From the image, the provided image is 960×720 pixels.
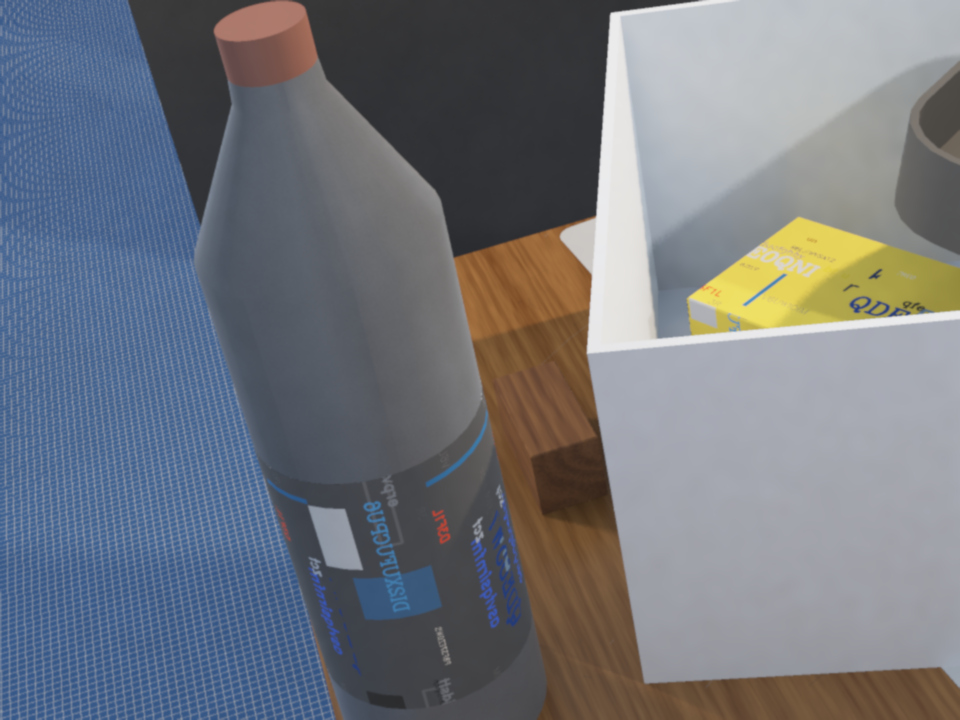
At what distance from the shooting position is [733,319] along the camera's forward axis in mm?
765

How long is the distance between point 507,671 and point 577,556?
0.379ft

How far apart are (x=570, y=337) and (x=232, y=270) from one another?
15.20 inches

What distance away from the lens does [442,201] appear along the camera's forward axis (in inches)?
50.35

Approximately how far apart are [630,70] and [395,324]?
0.343 metres

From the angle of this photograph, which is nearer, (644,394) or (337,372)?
(337,372)

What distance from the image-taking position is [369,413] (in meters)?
0.551

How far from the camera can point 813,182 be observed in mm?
861

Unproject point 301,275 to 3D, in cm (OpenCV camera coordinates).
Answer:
(-5.8, -2.7, 52.2)

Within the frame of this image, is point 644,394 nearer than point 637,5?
Yes

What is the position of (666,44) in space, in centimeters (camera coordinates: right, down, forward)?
(9.5, -16.1, 82.3)

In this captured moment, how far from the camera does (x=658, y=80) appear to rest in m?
0.835

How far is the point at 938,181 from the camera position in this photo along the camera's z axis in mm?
660

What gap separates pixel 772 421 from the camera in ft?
1.931

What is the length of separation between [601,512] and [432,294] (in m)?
0.252

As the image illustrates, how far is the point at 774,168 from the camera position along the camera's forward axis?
0.859 m

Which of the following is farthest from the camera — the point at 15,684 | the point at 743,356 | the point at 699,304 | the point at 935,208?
the point at 15,684
